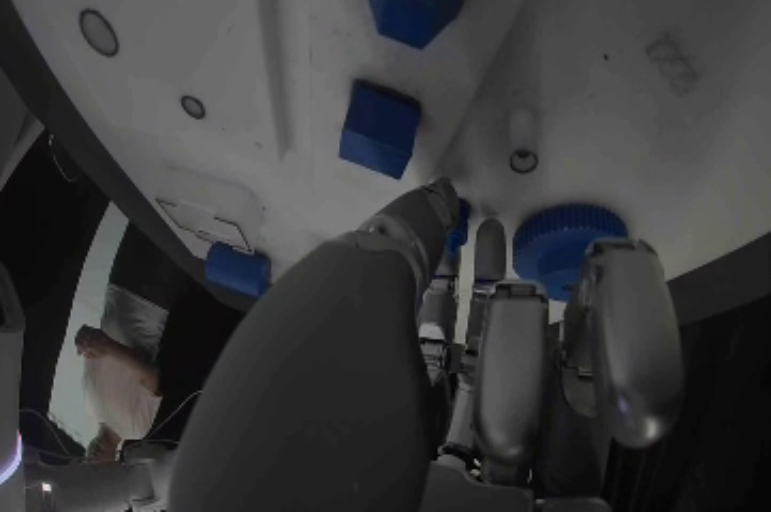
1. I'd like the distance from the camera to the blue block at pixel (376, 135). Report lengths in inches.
3.1 inches.
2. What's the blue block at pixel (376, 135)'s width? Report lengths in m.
0.020 meters.
